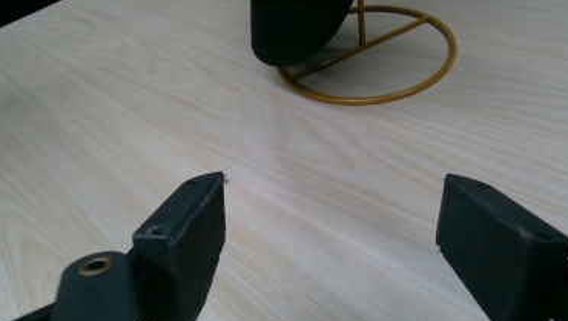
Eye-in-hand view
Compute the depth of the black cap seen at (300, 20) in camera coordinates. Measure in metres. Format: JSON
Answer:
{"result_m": 0.217}
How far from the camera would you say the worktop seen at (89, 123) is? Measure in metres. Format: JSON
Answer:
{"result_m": 0.311}
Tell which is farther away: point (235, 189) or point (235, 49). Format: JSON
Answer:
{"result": "point (235, 49)"}
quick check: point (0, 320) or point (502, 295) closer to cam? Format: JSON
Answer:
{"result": "point (502, 295)"}
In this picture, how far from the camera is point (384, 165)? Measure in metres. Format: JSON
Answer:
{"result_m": 0.213}
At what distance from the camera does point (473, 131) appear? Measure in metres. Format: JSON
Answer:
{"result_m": 0.218}
